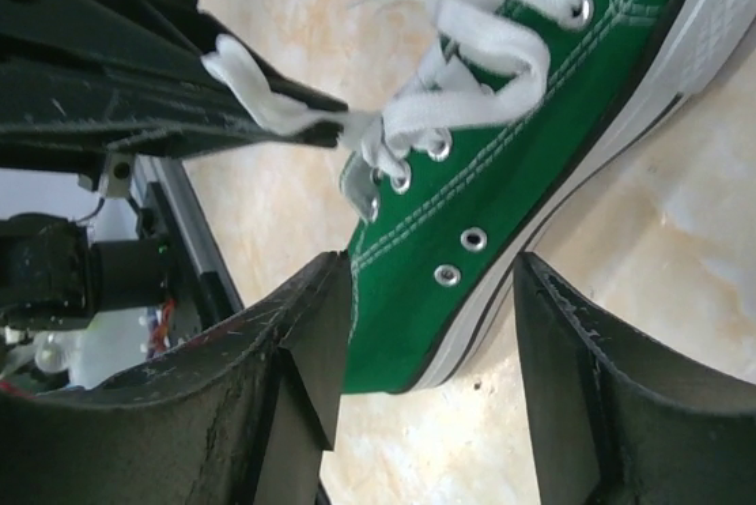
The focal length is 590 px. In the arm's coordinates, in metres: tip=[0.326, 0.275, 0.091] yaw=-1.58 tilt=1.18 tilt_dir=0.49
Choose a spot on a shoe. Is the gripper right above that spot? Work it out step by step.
Shoe: pixel (593, 18)
Spot straight below the gripper: (597, 254)
Gap right in the picture: about 0.032 m
Gap up in the picture: about 0.061 m
Picture right, in the arm's axes = (cos(yaw), sin(yaw)) = (cos(-1.58), sin(-1.58)) = (-0.009, -1.000)
Picture up, in the arm's axes = (-sin(yaw), cos(yaw)) = (1.000, -0.009)
Move = gap right * picture right + gap up * picture up = 0.032 * (-0.009, -1.000) + 0.061 * (1.000, -0.009) = (0.061, -0.033) m
Target = tip + move = (0.326, 0.275) + (0.061, -0.033) = (0.387, 0.242) m
Distance to move = sqrt(0.061^2 + (-0.033)^2) = 0.069 m
Lined up (within 0.02 m)? 0.069 >= 0.02, so no
